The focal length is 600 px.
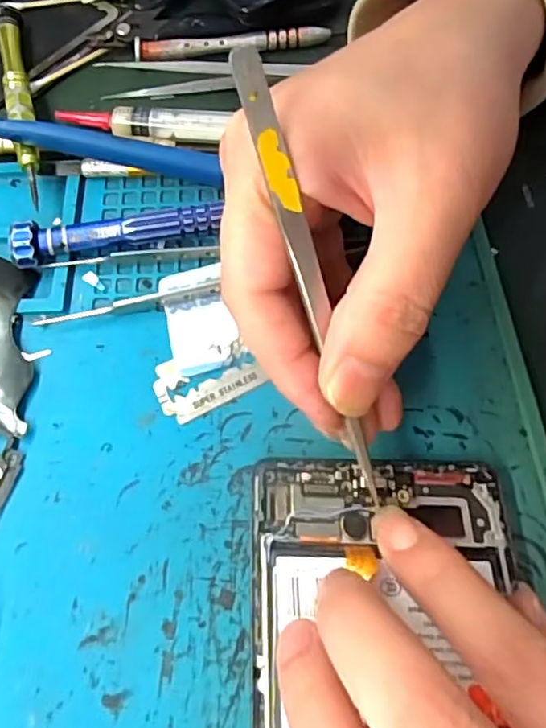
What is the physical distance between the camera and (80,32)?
10.32 inches

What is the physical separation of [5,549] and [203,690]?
70 millimetres

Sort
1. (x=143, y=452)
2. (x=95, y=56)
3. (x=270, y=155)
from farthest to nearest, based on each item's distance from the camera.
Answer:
(x=95, y=56) → (x=143, y=452) → (x=270, y=155)

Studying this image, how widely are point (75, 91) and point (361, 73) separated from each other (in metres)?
0.164

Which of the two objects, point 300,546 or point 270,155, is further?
point 300,546

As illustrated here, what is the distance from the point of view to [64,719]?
0.603ft

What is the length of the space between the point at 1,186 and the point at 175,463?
0.138 metres

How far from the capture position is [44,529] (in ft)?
0.648

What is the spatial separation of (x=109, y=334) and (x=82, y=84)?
12.8 centimetres

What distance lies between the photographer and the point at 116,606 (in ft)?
0.632

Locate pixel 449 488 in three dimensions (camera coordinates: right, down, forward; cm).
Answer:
(5.2, 3.3, 20.4)

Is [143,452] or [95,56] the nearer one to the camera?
[143,452]

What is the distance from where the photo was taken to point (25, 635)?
0.621 ft

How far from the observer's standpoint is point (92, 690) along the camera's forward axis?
186 millimetres

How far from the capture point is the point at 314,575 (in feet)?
0.627

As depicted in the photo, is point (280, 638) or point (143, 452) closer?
point (280, 638)

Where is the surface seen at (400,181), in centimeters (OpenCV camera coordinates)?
(3.2, -4.8, 15.1)

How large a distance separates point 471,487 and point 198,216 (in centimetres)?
12.6

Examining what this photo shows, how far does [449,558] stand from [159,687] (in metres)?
0.086

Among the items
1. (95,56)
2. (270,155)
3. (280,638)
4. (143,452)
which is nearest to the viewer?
(270,155)

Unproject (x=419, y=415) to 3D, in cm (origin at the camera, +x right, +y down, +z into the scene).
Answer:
(4.7, 1.3, 21.3)

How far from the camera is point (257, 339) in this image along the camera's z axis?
167mm

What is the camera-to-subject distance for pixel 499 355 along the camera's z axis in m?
0.220
